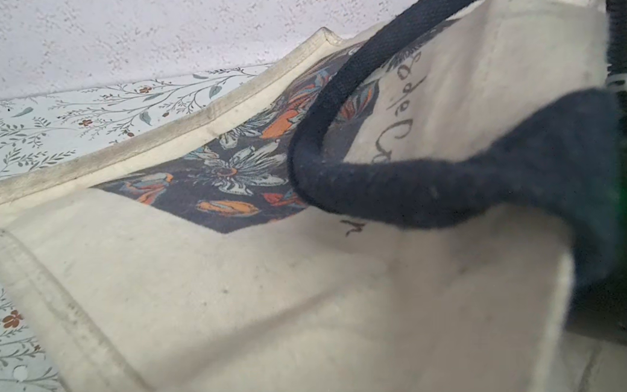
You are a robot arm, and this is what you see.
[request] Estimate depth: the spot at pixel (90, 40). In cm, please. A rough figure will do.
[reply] 50 centimeters
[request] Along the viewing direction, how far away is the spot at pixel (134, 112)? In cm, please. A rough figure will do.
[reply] 47 centimeters
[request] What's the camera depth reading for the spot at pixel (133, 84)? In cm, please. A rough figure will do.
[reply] 51 centimeters
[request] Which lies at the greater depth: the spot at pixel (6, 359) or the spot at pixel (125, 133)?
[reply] The spot at pixel (125, 133)
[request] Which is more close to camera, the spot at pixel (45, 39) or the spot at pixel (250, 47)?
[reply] The spot at pixel (45, 39)
